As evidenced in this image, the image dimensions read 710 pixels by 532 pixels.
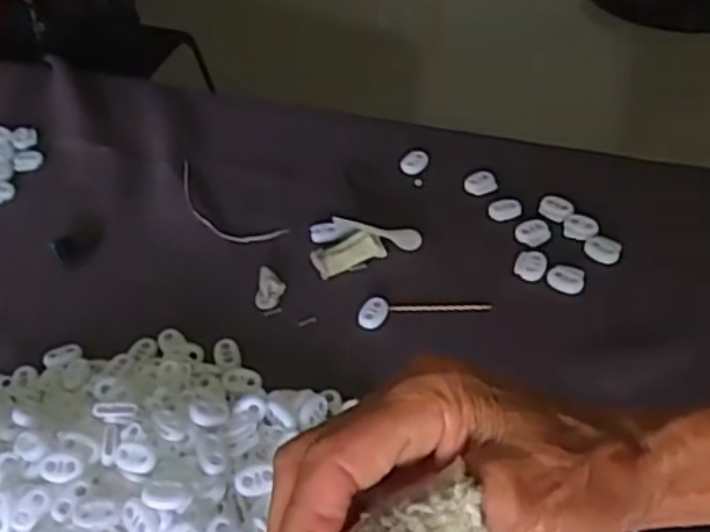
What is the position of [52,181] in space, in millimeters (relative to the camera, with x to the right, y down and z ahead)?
(-227, -63, 599)

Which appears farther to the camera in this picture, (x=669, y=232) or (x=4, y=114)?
(x=4, y=114)

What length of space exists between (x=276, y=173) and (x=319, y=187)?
0.036 m

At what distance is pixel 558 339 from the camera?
483 mm

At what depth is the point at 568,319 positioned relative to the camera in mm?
491

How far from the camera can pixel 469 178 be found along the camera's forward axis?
1.870ft

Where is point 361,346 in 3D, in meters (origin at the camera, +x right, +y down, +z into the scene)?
(0.004, 0.049, 0.491)

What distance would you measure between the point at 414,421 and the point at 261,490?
0.196 meters

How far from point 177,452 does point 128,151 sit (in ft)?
0.927

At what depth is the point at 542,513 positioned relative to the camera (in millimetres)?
224

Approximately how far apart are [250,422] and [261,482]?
3.5 cm

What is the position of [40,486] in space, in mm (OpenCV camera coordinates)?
(-153, 107, 393)

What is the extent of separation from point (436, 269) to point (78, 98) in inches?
13.16

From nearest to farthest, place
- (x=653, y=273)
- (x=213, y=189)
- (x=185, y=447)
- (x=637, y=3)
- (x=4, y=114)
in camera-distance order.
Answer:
(x=185, y=447) → (x=653, y=273) → (x=213, y=189) → (x=4, y=114) → (x=637, y=3)

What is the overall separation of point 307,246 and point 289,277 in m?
0.031

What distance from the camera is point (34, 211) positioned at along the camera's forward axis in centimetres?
57.6

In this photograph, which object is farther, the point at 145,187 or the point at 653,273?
the point at 145,187

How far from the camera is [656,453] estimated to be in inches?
9.99

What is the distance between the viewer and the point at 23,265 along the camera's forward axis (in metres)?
0.537

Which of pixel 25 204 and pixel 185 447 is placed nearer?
pixel 185 447

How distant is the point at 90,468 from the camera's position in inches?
15.73

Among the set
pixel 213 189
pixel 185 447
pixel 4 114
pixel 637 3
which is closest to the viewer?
pixel 185 447

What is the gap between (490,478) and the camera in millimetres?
221
